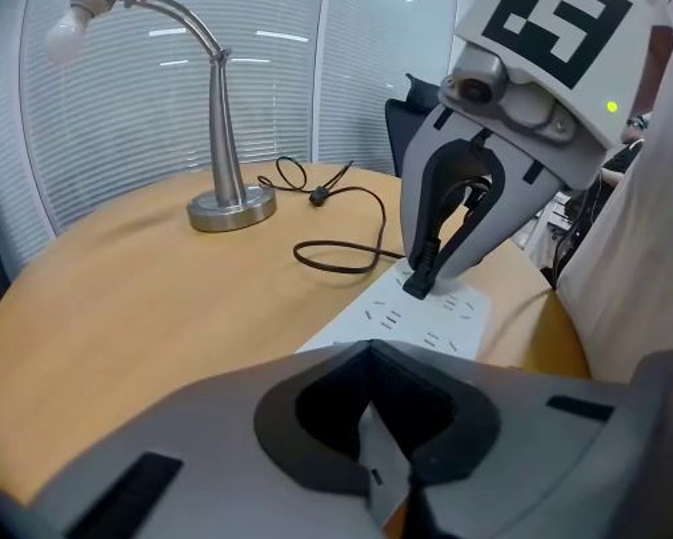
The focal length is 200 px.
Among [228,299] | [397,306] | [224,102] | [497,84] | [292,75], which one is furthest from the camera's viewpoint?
[292,75]

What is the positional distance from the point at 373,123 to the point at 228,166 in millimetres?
965

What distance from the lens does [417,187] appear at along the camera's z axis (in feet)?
0.403

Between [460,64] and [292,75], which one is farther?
[292,75]

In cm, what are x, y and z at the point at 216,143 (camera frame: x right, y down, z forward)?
(-17.9, -17.4, 23.9)

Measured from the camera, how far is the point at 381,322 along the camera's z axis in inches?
5.33

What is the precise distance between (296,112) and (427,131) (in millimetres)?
816

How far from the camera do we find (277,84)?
0.565 m

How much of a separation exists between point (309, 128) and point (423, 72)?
89.3 centimetres

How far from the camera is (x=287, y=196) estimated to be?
15.26 inches

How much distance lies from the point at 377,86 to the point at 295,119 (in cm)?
50.1

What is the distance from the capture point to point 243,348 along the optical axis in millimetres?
143

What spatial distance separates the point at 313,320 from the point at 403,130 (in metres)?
0.963

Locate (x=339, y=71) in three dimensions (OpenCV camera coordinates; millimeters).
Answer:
(-20, -851, 631)

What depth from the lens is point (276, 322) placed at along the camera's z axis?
0.531ft

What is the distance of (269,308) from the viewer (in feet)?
0.564

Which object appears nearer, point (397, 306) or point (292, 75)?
point (397, 306)

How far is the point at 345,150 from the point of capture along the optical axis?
0.913m

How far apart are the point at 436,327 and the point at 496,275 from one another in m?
0.151

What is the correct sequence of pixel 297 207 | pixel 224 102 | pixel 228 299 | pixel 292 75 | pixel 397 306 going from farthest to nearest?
pixel 292 75 > pixel 297 207 > pixel 224 102 > pixel 228 299 > pixel 397 306

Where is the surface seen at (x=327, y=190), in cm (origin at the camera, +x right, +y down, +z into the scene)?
(-2.0, -14.8, 35.9)

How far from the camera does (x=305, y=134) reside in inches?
29.73

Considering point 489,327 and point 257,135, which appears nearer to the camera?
point 489,327
